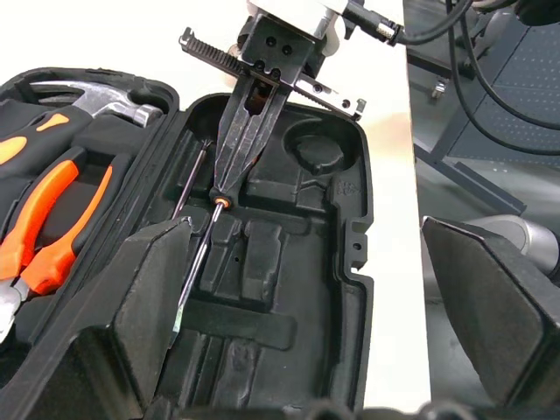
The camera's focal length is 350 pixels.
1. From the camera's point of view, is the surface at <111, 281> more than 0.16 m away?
No
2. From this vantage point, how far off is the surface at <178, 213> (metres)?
Approx. 0.214 m
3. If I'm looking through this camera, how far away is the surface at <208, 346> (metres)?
Approx. 0.178 m
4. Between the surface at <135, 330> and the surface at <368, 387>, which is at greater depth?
The surface at <368, 387>
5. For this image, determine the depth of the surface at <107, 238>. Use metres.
Approx. 0.194 m
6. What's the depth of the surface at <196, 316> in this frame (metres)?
Approx. 0.188 m
